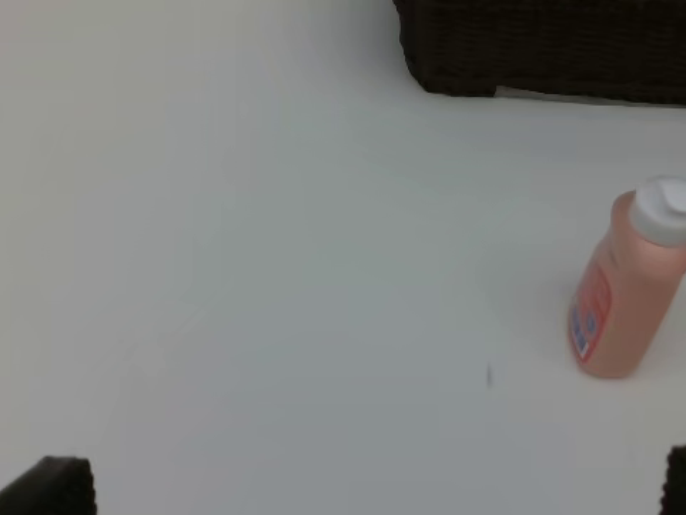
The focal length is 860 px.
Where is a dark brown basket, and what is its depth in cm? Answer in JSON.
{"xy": [648, 12], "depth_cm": 45.7}
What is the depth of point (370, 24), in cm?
57.7
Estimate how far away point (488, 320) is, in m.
0.43
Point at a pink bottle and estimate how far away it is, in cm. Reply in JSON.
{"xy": [641, 261], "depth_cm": 34.2}
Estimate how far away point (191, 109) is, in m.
0.52
